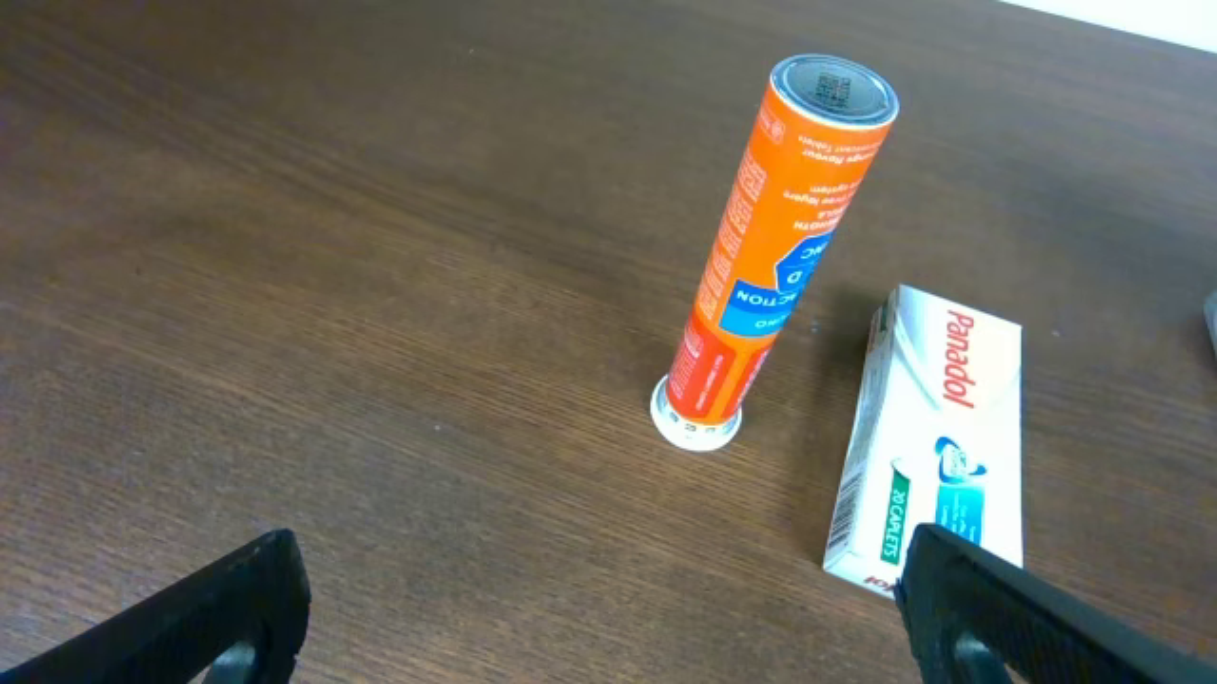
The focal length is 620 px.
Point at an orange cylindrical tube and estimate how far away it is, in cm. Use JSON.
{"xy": [830, 105], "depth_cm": 13.0}
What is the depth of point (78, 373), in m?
0.224
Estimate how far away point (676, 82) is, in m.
0.376
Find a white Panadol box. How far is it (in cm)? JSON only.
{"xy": [932, 462], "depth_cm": 20.6}
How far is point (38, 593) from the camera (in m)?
0.181
